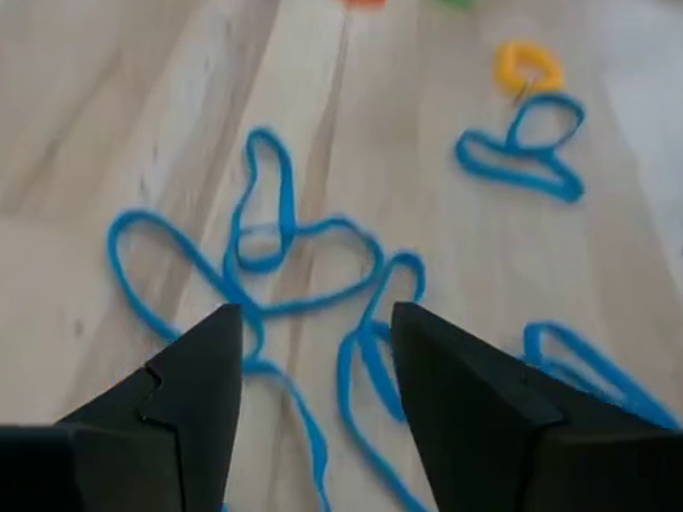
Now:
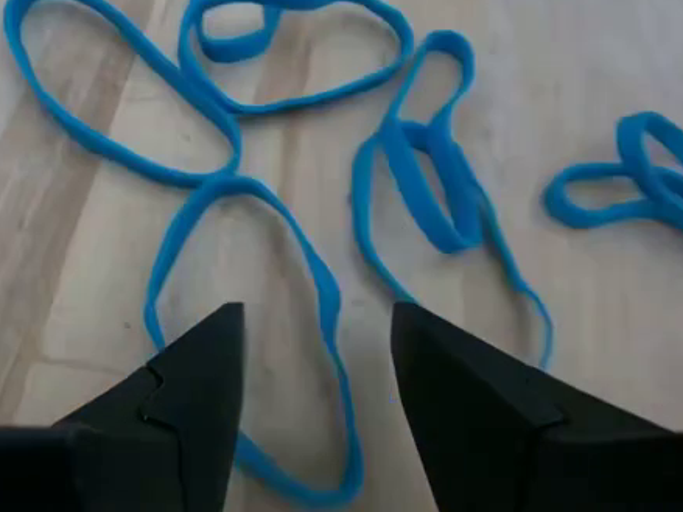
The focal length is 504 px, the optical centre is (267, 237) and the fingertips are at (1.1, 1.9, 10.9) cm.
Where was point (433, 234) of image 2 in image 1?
[391, 407]
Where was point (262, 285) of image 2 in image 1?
[272, 442]
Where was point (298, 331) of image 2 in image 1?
[298, 482]
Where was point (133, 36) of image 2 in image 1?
[191, 250]
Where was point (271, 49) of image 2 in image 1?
[284, 264]
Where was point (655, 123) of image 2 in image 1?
[553, 327]
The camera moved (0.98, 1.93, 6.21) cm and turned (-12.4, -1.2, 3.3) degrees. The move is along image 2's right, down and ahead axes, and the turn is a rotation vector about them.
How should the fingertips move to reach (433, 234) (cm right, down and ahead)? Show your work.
In image 1: (391, 407)
Lens distortion: small
With the camera's turn undone = (391, 407) rotated by (12.4, 1.2, -3.3) degrees = (403, 285)
Disparity in y = 285 - 234 = 51 px
Pixels from centre = 285 - 237 = 48 px
Depth = (focal length × move down - pixels from centre × move ahead) / disparity = (504 × 1.93 - 48 × 6.21) / 51 = (972.72 - 298.08) / 51 = 674.64 / 51 = 13.2 cm
Right of the camera = (x - centre x) × depth / focal length = (433 - 267) × 13.2 / 504 = 4.3 cm
Down from the camera = (y - centre y) × depth / focal length = (234 - 237) × 13.2 / 504 = -0.1 cm
From the fingertips = (right, down, depth) - fingertips = (4.3, -0.1, 13.2) - (1.1, 1.9, 10.9) = (3.2, -2.0, 2.3) cm
Is that point where the fingertips would close? no
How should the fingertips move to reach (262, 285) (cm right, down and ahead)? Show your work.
In image 1: (272, 442)
Lens distortion: small
With the camera's turn undone = (272, 442) rotated by (12.4, 1.2, -3.3) degrees = (290, 323)
Disparity in y = 323 - 285 = 38 px
Pixels from centre = 323 - 237 = 86 px
Depth = (focal length × move down - pixels from centre × move ahead) / disparity = (504 × 1.93 - 86 × 6.21) / 38 = (972.72 - 534.06) / 38 = 438.66 / 38 = 11.5 cm
Right of the camera = (x - centre x) × depth / focal length = (262 - 267) × 11.5 / 504 = -0.1 cm
Down from the camera = (y - centre y) × depth / focal length = (285 - 237) × 11.5 / 504 = 1.1 cm
From the fingertips = (right, down, depth) - fingertips = (-0.1, 1.1, 11.5) - (1.1, 1.9, 10.9) = (-1.2, -0.8, 0.6) cm
Is that point where the fingertips would close? maybe
